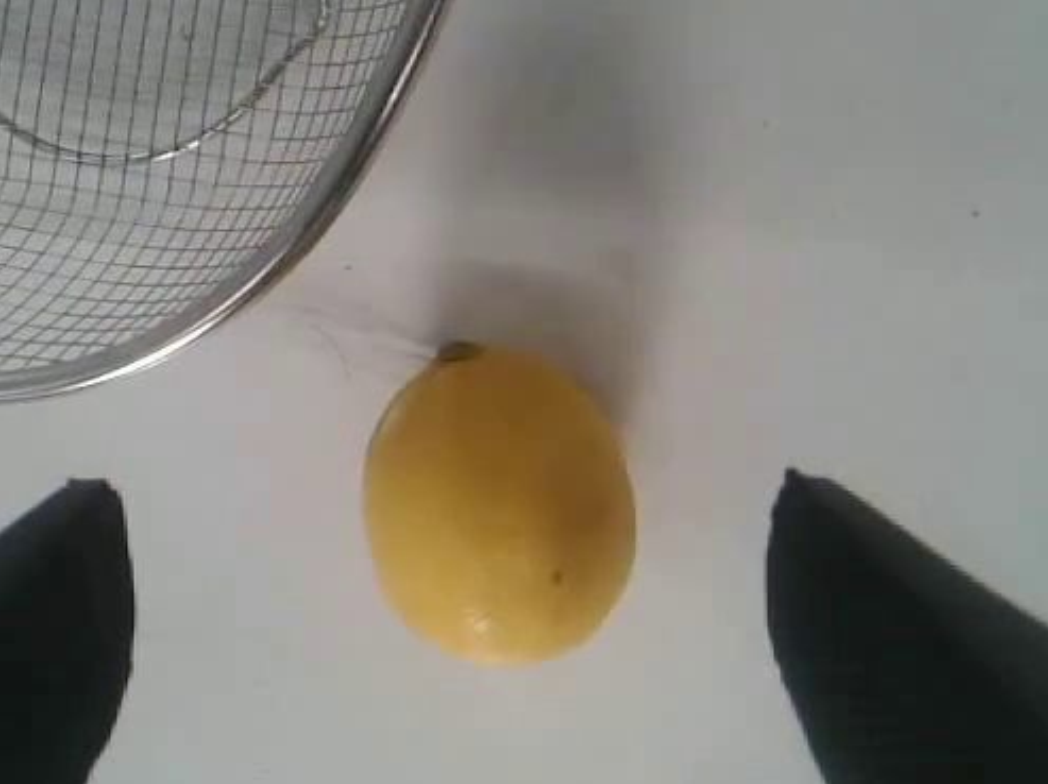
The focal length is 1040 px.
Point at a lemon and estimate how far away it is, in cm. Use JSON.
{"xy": [498, 496], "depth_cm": 20.6}
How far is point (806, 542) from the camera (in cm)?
10.8
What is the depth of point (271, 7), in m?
0.258
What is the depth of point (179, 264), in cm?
27.5
